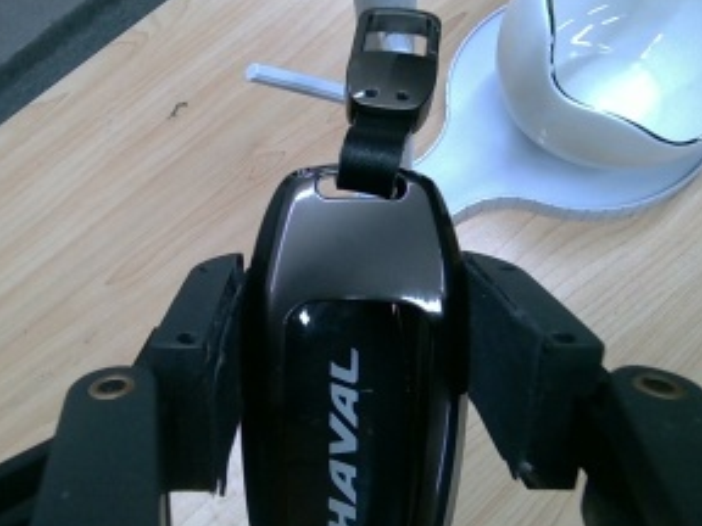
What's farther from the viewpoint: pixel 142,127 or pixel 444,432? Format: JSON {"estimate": "pixel 142,127"}
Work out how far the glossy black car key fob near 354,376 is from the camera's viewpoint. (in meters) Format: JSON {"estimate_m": 0.09}
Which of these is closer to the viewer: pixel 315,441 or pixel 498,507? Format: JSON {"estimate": "pixel 315,441"}
